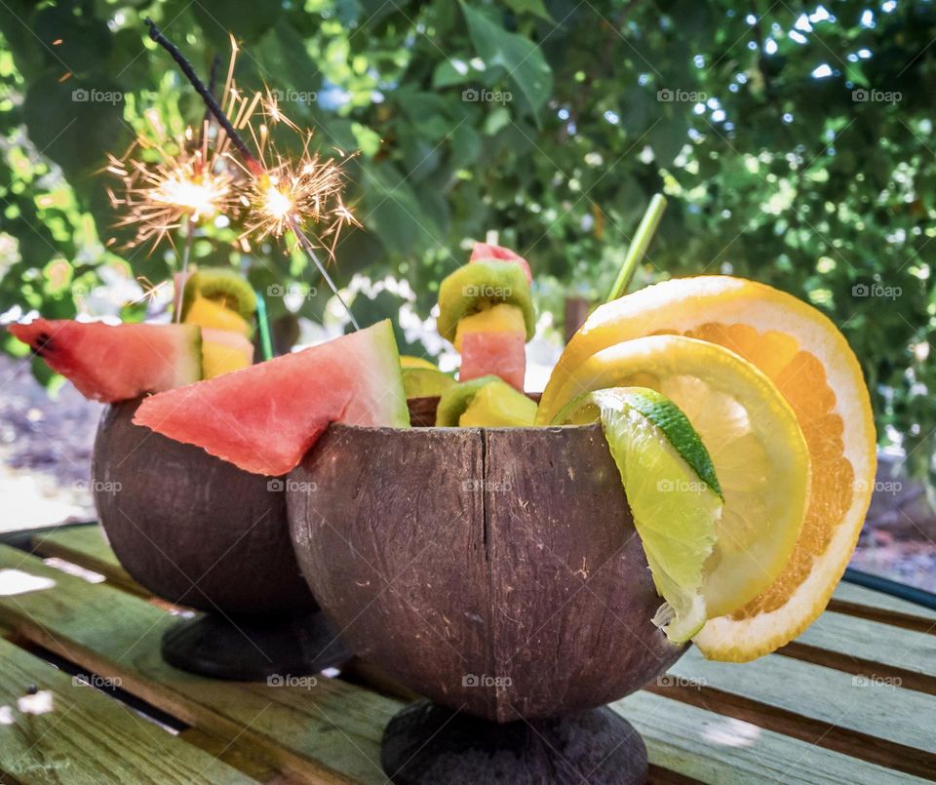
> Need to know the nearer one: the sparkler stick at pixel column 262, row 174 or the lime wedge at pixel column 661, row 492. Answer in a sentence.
The lime wedge sits closer.
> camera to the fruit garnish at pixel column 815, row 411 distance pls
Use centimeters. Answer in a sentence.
It's roughly 38 cm from the lens.
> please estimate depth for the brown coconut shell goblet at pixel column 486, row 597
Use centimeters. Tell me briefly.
34 cm.
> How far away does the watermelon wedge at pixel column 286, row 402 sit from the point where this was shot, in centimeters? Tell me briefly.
About 36 cm.
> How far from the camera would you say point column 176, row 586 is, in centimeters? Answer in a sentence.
Point column 176, row 586 sits about 44 cm away.
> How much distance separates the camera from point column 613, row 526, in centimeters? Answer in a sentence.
It's roughly 34 cm from the lens.
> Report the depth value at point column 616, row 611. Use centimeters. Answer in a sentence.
Point column 616, row 611 sits about 34 cm away.
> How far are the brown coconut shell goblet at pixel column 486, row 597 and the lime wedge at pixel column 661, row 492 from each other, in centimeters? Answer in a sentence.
My estimate is 5 cm.
